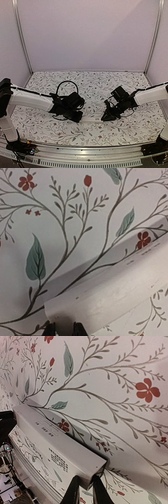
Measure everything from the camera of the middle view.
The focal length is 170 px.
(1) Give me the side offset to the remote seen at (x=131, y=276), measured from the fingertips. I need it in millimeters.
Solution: Approximately 42 mm right.
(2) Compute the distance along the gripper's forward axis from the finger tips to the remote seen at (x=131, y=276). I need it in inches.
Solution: 0.8 in from the fingertips.
